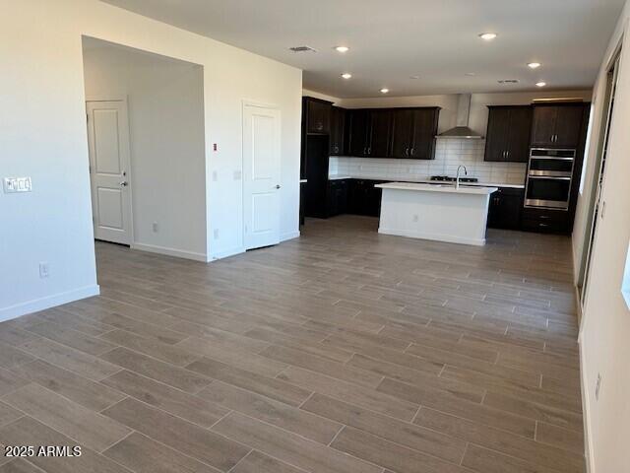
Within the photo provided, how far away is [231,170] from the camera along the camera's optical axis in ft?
19.6

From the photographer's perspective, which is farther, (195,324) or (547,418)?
(195,324)

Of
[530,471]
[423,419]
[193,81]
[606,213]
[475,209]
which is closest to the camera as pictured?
[530,471]

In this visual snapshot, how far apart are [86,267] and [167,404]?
89.9 inches

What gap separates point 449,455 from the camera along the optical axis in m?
2.18

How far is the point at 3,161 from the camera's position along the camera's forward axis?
11.5ft

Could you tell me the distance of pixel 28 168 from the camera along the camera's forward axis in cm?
366

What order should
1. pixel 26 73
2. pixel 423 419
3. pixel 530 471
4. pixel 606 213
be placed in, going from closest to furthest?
pixel 530 471 < pixel 423 419 < pixel 606 213 < pixel 26 73

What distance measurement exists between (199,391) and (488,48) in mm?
4951

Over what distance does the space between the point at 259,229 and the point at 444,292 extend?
2967 mm

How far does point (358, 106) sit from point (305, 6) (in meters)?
6.87

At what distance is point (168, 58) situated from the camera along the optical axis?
4.92 meters

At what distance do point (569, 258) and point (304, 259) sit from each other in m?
3.93

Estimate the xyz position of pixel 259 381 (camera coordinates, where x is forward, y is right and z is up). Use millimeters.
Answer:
(2814, -352, -920)

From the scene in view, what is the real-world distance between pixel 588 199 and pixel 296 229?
14.1 feet

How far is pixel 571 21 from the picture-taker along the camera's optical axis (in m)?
4.15

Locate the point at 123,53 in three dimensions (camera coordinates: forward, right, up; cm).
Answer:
(578, -249, 238)

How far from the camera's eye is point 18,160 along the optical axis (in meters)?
3.59

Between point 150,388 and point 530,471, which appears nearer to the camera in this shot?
point 530,471

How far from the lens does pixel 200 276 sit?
201 inches

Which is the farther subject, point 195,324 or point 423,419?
point 195,324

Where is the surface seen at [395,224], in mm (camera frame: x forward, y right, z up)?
(8031, 1451, 223)

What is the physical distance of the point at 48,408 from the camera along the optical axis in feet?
8.05
